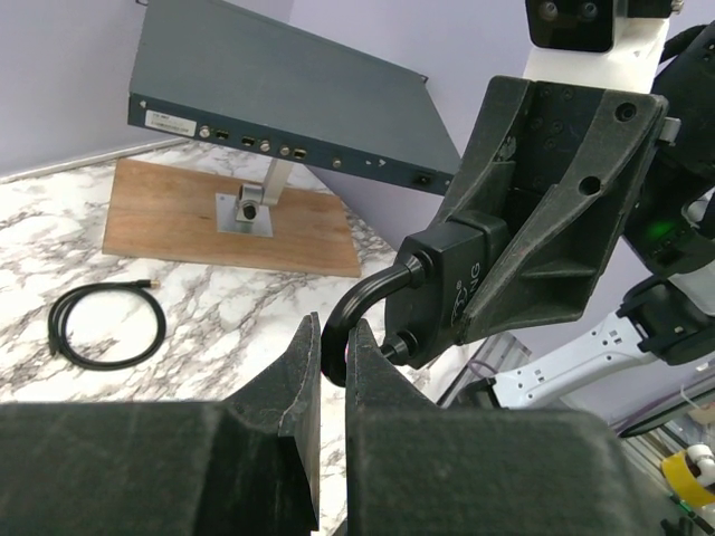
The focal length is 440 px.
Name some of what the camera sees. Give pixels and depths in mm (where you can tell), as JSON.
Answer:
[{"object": "wooden board", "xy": [168, 214], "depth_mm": 744}, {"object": "coiled black cable", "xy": [106, 324]}]

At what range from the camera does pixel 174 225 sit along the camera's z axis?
0.736 m

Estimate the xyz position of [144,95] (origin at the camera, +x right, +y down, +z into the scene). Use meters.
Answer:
(-0.221, -0.182, 0.443)

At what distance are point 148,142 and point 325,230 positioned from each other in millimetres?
381

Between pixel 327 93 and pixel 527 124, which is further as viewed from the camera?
pixel 327 93

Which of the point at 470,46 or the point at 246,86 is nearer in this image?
the point at 246,86

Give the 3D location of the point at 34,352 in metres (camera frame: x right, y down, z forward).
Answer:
(-0.405, 0.098, 0.536)

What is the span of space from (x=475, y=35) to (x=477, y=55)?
0.032 m

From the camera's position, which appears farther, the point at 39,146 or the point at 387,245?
the point at 387,245

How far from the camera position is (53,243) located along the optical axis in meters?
0.636

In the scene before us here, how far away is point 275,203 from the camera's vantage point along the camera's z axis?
2.598ft

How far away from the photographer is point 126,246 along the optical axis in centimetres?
67.3

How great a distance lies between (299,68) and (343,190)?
414 millimetres

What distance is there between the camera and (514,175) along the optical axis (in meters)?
0.222

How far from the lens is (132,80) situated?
44.9 centimetres

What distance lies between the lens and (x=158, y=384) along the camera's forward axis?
574mm

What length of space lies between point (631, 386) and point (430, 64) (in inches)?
27.75

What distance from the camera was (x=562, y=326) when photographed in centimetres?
85.4
